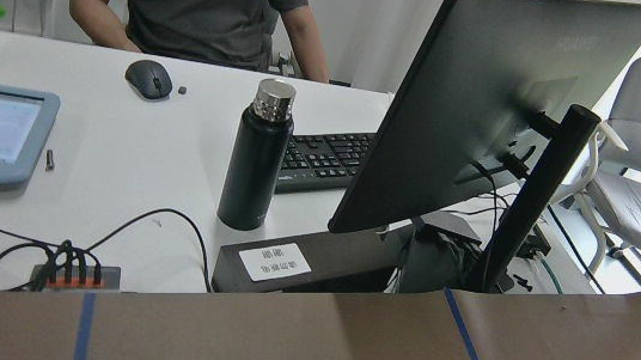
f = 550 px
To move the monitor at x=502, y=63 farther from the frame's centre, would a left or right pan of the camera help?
left
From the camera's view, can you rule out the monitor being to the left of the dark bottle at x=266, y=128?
yes
